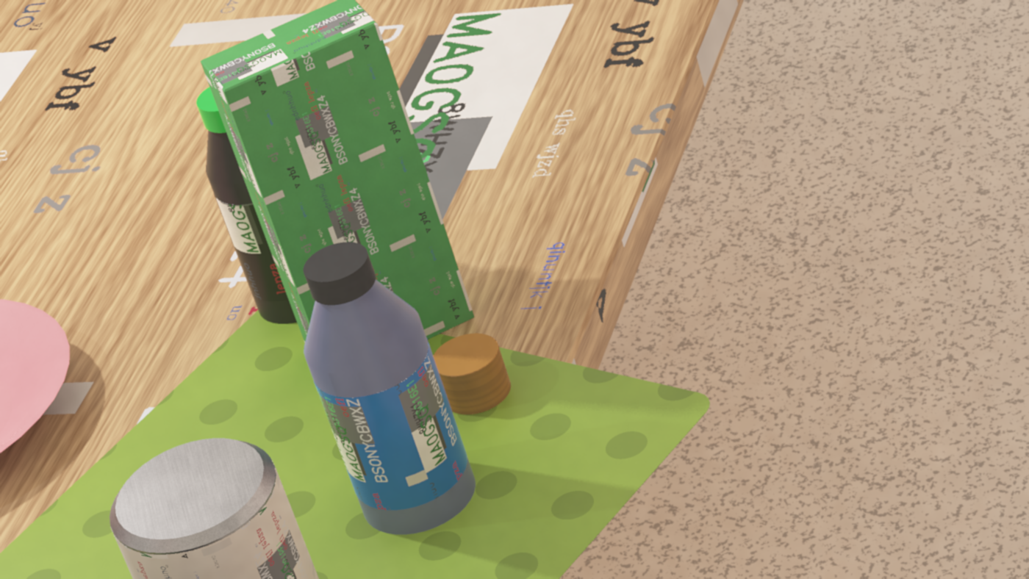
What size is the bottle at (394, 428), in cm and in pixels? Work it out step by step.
Physical size ≈ 14.4 cm
Edge pixels: (329, 245), (430, 528)
Size in the image = √((430 - 329)² + (528 - 245)²) = 300 px
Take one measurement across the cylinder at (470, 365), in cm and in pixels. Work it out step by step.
Physical size ≈ 4.0 cm
Edge pixels: (460, 335), (485, 410)
Size in the image = √((485 - 460)² + (410 - 335)²) = 79 px
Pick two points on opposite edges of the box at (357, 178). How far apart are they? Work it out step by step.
Physical size ≈ 8.5 cm
Edge pixels: (258, 215), (420, 155)
Size in the image = √((420 - 258)² + (215 - 155)²) = 173 px
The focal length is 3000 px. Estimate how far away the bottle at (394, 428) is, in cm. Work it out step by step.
Distance from the camera = focal length × physical size / size in the image = 3000 × 14.4 / 300 = 144.0 cm
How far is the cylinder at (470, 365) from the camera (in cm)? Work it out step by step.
Distance from the camera = focal length × physical size / size in the image = 3000 × 4.0 / 79 = 151.9 cm
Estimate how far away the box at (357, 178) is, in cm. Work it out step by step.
Distance from the camera = focal length × physical size / size in the image = 3000 × 8.5 / 173 = 147.4 cm
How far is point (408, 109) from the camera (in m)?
1.713
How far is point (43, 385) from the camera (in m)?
1.549
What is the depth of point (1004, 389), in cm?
237.3
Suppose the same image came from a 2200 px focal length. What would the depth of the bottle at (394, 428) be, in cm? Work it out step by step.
Distance from the camera = focal length × physical size / size in the image = 2200 × 14.4 / 300 = 105.6 cm
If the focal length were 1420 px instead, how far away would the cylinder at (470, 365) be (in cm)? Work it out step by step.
Distance from the camera = focal length × physical size / size in the image = 1420 × 4.0 / 79 = 71.9 cm
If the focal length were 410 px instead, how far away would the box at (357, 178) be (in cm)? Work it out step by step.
Distance from the camera = focal length × physical size / size in the image = 410 × 8.5 / 173 = 20.1 cm
